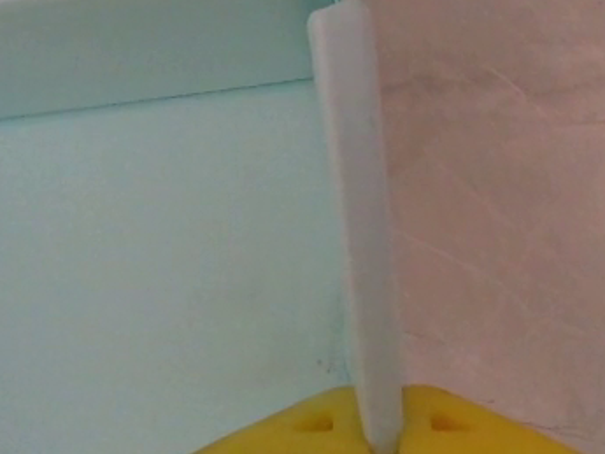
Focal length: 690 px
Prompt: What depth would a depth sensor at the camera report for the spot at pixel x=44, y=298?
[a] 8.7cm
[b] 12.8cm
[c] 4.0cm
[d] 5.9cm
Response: b

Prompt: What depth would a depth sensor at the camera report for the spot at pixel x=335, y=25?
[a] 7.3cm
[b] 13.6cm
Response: a

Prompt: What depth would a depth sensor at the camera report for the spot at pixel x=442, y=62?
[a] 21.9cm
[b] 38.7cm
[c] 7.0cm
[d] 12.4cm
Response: a

